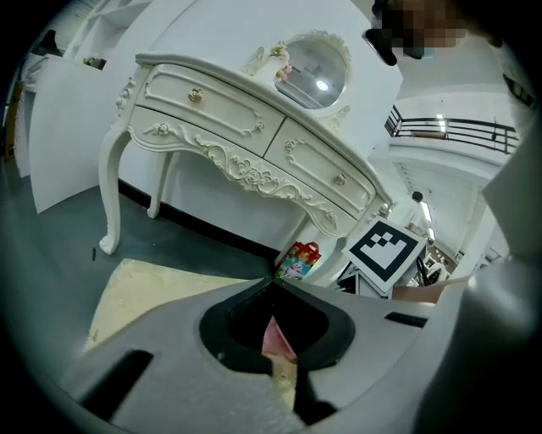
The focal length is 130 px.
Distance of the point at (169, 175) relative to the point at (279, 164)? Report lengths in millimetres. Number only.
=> 716
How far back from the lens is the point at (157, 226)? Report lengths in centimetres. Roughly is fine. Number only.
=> 62
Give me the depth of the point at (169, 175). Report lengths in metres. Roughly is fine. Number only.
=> 0.63
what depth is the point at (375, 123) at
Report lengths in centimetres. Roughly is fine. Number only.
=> 61
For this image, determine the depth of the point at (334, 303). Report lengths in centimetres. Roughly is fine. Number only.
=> 6
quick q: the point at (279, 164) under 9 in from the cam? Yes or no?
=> No.
